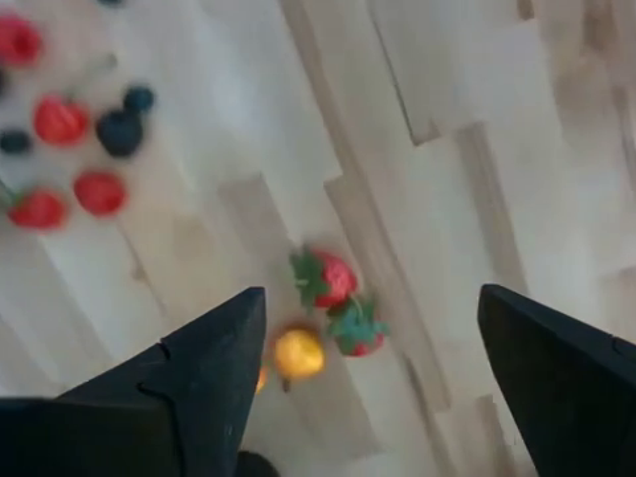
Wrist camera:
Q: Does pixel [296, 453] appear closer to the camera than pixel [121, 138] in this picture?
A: No
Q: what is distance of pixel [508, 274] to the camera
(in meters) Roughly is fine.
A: 0.28
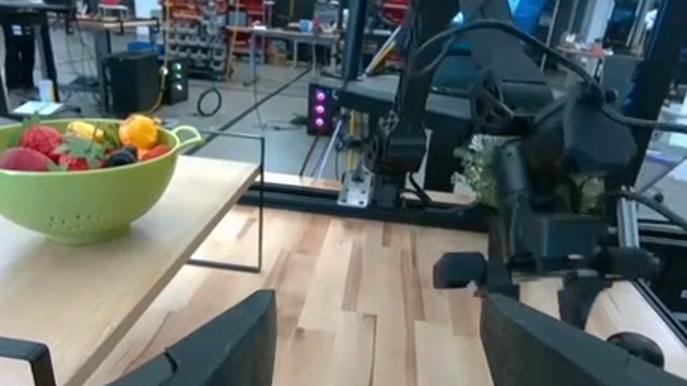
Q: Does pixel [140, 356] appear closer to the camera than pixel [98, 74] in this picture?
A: Yes
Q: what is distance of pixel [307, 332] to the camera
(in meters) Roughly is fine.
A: 0.53
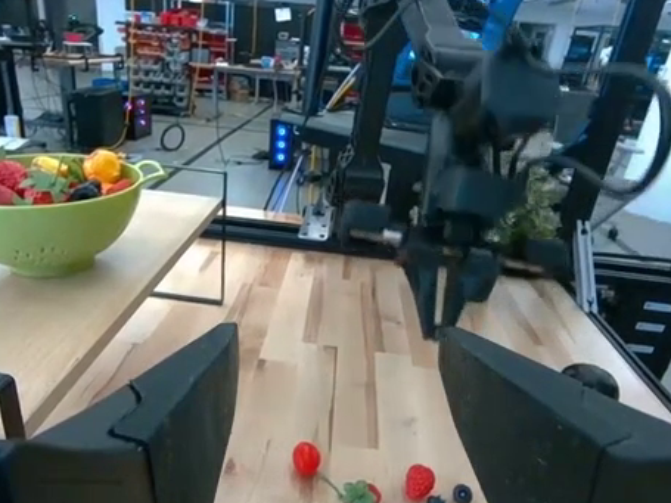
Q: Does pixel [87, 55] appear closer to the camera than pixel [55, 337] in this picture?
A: No
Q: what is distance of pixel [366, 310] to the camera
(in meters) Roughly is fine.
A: 0.65
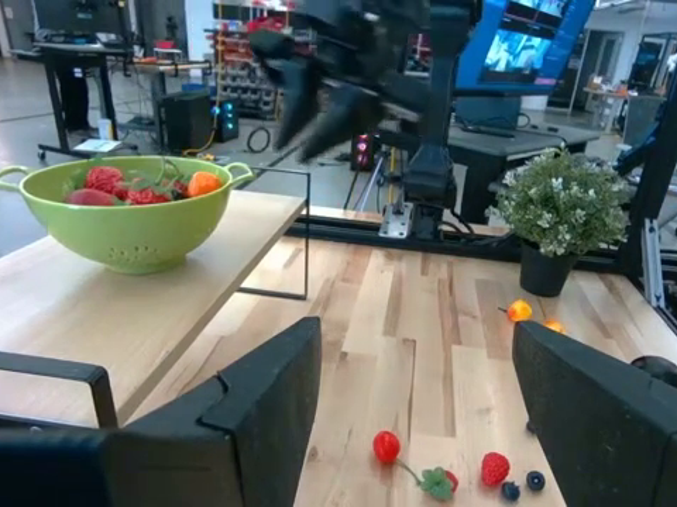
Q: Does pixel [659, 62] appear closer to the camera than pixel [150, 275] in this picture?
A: No
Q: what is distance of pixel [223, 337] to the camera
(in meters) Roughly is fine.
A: 0.54
